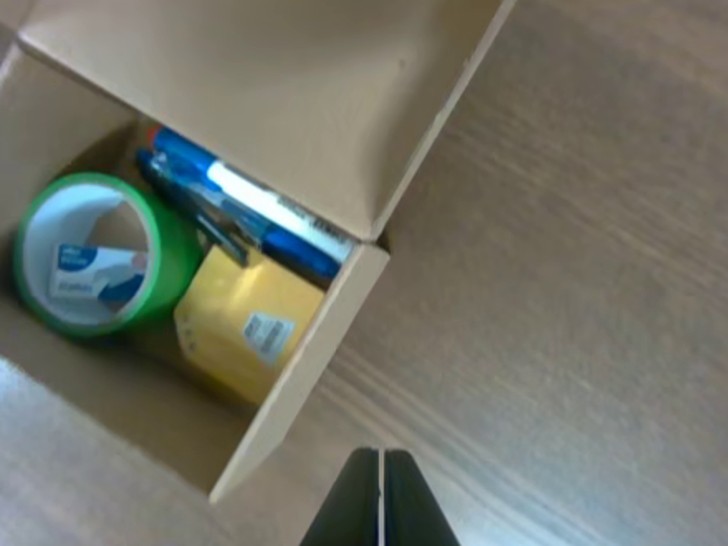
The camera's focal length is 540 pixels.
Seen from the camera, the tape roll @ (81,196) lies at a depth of 31.2 cm.
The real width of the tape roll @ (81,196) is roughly 9.4 cm.
